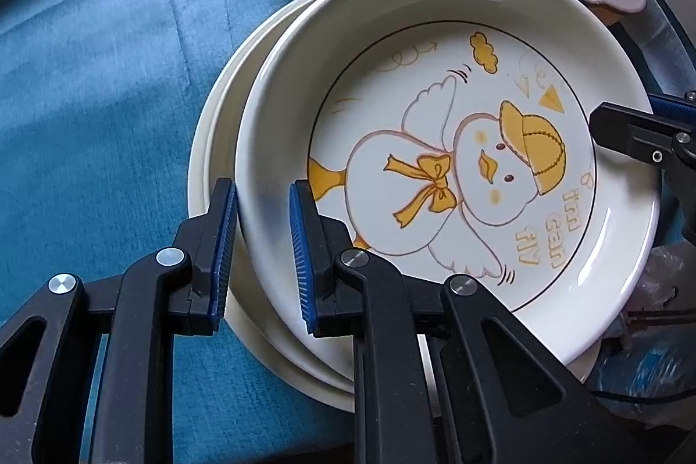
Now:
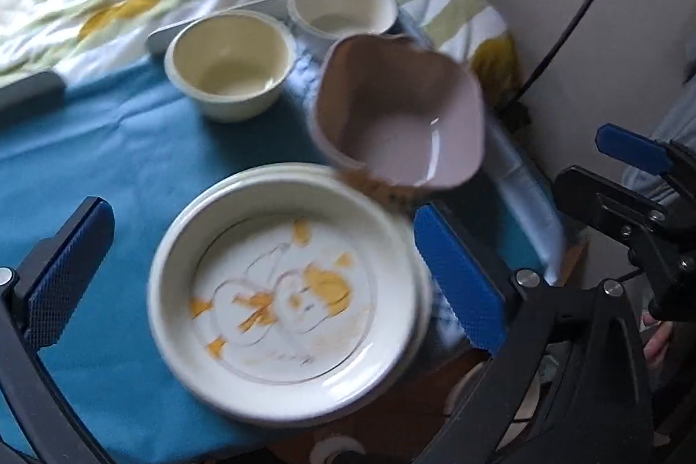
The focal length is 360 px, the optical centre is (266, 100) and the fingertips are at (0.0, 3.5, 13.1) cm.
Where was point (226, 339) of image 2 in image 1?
[370, 242]
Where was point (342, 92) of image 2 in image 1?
out of view
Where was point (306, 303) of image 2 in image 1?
[504, 170]
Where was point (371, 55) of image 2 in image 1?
out of view
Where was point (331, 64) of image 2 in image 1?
out of view
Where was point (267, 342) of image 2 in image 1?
[443, 245]
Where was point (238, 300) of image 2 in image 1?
[394, 167]
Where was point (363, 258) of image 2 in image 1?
[577, 95]
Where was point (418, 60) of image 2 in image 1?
out of view
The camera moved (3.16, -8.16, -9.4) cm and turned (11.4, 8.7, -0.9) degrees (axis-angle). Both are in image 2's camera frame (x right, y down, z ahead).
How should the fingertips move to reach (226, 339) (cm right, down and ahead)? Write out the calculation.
Same point in image 1: (370, 242)
Lens distortion: too large to triangulate
Depth ≈ 20.6 cm
Right of the camera ≈ -2.7 cm
Down from the camera ≈ 16.5 cm
Offset = (right, down, depth) - fingertips = (-2.7, 16.5, 20.6) - (0.0, 3.5, 13.1) = (-2.7, 13.0, 7.5) cm
Would the fingertips close on that exact spot? no
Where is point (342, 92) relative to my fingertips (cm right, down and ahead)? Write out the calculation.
Same point in image 1: out of view, so can't triangulate
Depth ≈ 33.6 cm
Right of the camera = (x - centre x) × depth / focal length = (342 - 266) × 33.6 / 360 = 7.1 cm
Down from the camera = (y - centre y) × depth / focal length = (92 - 100) × 33.6 / 360 = -0.7 cm
Offset = (right, down, depth) - fingertips = (7.1, -0.7, 33.6) - (0.0, 3.5, 13.1) = (7.1, -4.2, 20.5) cm
Would the fingertips close on that exact spot? no
